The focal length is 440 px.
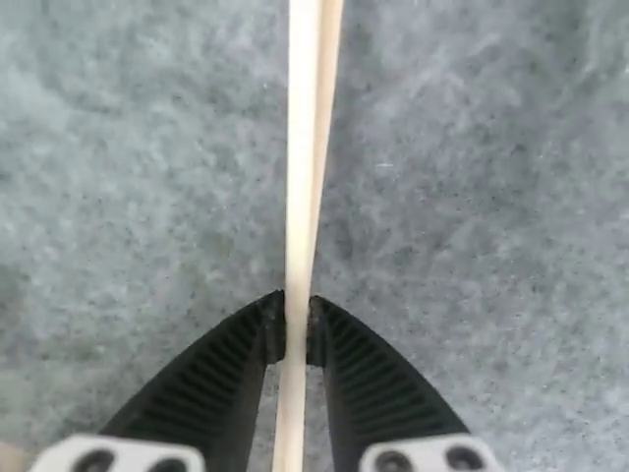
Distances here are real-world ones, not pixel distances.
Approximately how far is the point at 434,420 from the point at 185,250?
79 mm

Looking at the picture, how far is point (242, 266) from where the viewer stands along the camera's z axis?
0.13 m

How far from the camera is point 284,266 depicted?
5.15 inches

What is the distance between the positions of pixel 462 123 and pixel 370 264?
4.8cm

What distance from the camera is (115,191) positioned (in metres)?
0.12

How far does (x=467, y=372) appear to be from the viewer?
15.3cm

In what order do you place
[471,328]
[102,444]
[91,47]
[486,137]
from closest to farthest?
[102,444] < [91,47] < [486,137] < [471,328]

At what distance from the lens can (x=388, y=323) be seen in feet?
0.47

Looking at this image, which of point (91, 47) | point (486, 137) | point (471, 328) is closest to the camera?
point (91, 47)

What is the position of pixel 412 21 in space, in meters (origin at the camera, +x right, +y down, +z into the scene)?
(0.023, -0.056, 0.115)

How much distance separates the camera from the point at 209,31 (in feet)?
0.36

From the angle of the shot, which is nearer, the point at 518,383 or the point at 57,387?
the point at 57,387

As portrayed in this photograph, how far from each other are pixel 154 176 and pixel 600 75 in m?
0.13

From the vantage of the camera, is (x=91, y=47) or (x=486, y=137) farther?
(x=486, y=137)

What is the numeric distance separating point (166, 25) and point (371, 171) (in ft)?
0.21

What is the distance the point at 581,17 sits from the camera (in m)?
0.12

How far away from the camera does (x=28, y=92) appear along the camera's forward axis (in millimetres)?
108

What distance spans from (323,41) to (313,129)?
0.02 metres

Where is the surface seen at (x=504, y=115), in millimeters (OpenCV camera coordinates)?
(51, -34, 126)

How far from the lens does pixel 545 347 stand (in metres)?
0.15

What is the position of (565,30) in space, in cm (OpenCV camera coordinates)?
(6.6, -5.6, 12.1)

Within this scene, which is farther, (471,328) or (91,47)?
(471,328)

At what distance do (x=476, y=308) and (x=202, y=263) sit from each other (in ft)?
0.29
